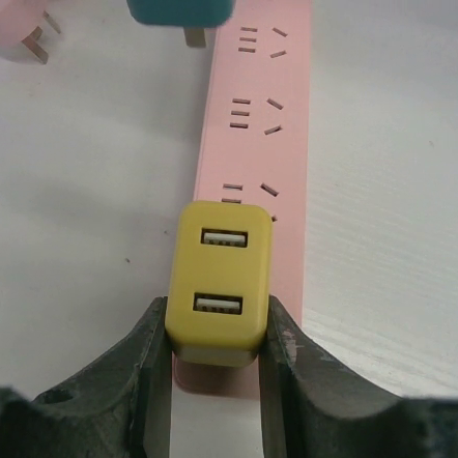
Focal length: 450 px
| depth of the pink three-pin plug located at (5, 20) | 20.4 cm |
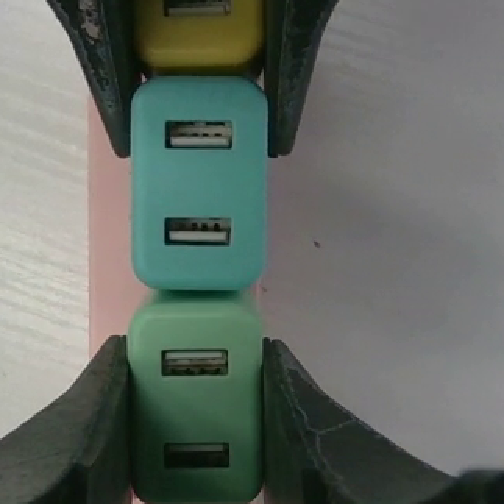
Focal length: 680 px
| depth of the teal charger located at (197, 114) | 12.4 cm |
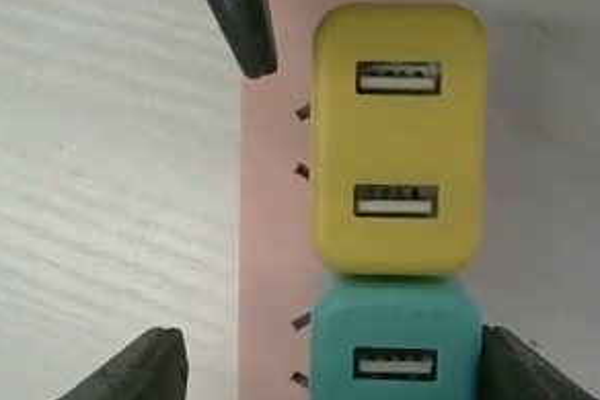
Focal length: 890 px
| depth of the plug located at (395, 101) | 12.8 cm |
